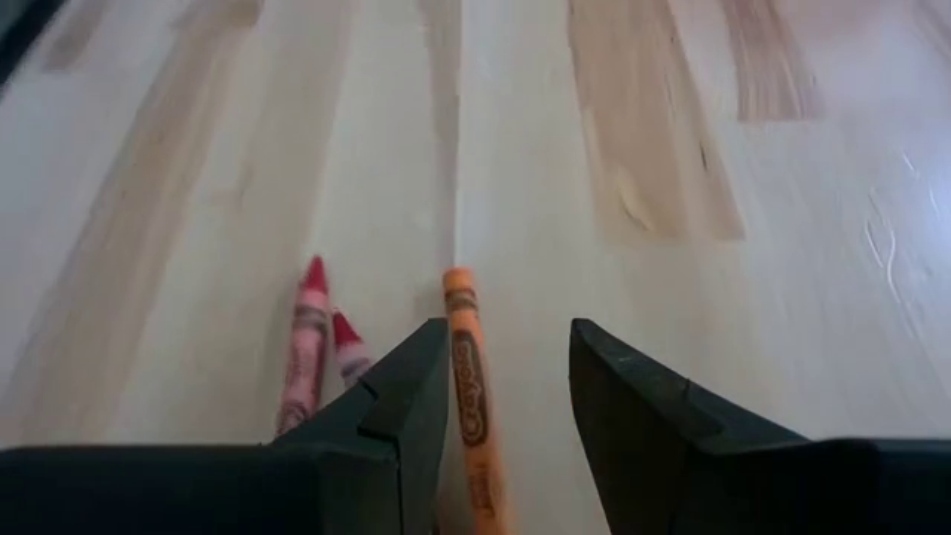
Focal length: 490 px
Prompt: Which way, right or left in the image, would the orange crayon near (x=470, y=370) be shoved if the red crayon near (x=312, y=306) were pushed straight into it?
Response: right

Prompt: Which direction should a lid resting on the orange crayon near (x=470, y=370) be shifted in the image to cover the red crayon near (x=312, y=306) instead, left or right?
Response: left

